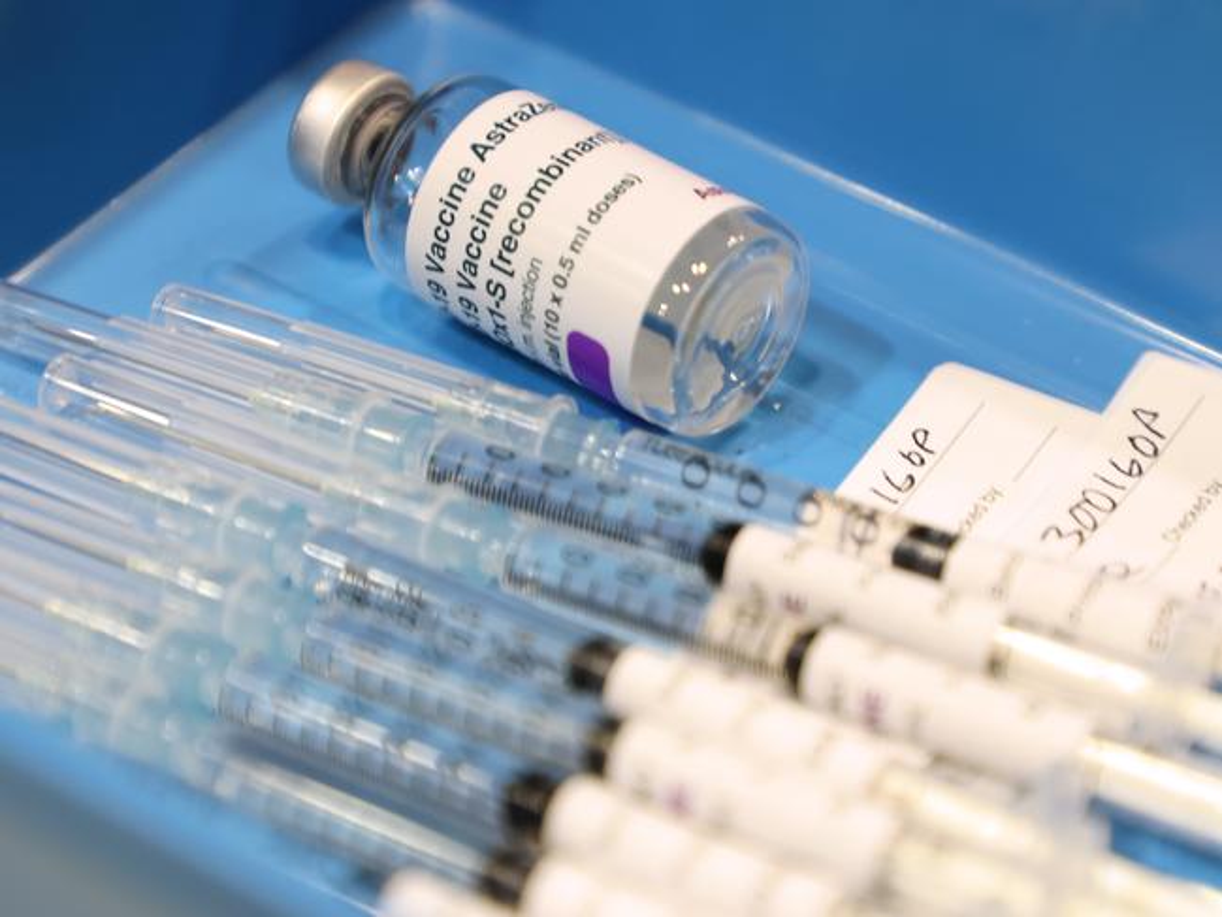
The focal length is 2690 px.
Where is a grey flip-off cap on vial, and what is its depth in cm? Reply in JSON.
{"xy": [341, 127], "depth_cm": 23.0}
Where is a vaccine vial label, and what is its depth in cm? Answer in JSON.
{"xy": [554, 234], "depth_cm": 21.5}
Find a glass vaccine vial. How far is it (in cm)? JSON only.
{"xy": [562, 241], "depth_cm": 21.4}
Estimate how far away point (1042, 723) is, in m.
0.179
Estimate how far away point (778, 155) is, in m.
0.249
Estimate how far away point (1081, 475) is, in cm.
22.0
